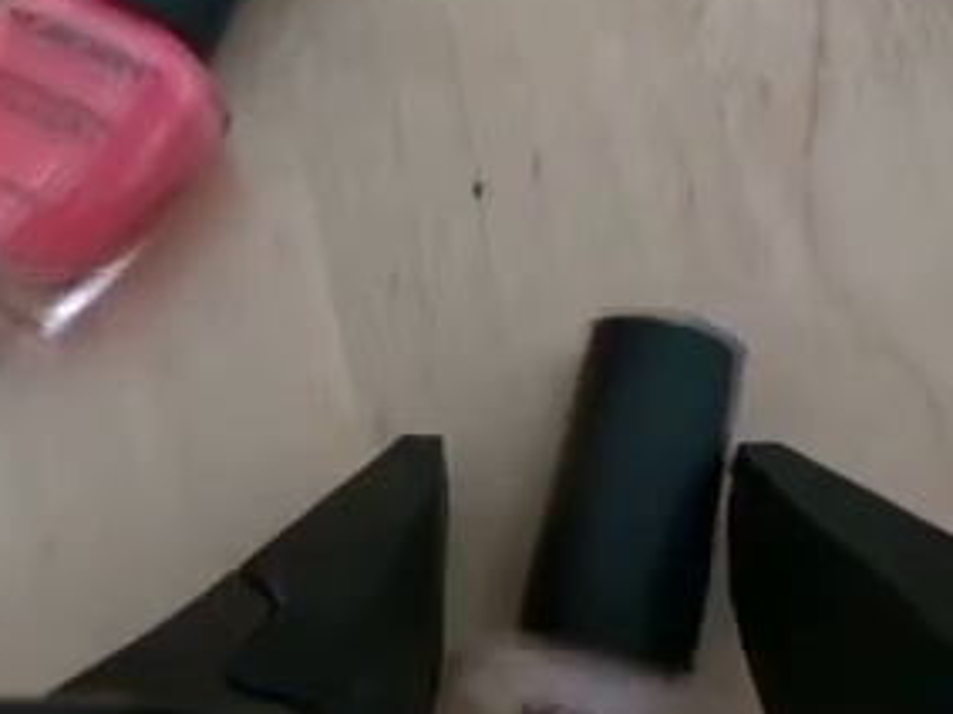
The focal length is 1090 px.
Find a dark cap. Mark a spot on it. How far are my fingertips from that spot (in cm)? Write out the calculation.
Where the fingertips would meet: at (581, 477), depth ≈ 10.9 cm
Dark cap: at (614, 604), depth ≈ 9.3 cm
Ahead = object depth − fingertip depth = 9.3 − 10.9 = -1.6 cm
Right of the fingertips ≈ 0.1 cm
Down from the fingertips ≈ 0.8 cm
Straight-line distance = √(ahead² + right² + down²) = √((-1.6)² + 0.1² + 0.8²) = 1.8 cm
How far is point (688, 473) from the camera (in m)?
0.10
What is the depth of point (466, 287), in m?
0.11
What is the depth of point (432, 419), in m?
0.11
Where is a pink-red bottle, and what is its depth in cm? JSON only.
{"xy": [75, 122], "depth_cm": 9.8}
